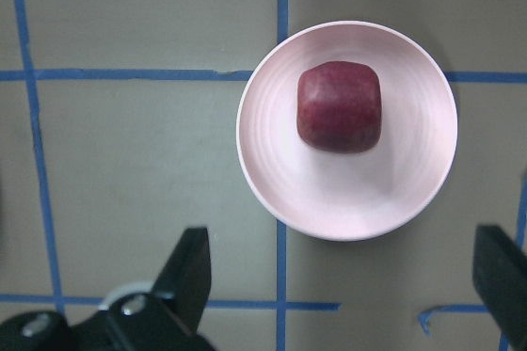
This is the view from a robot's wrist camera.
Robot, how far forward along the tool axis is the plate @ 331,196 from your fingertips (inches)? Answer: 10.3 in along the approach axis.
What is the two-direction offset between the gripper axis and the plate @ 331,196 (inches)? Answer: The gripper should go 0.2 in right and 3.3 in down.
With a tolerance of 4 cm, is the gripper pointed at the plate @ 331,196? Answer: no
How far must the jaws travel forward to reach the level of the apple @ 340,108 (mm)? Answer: It's 181 mm.
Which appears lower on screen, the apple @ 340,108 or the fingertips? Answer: In the picture, the fingertips appear lower than the apple @ 340,108.
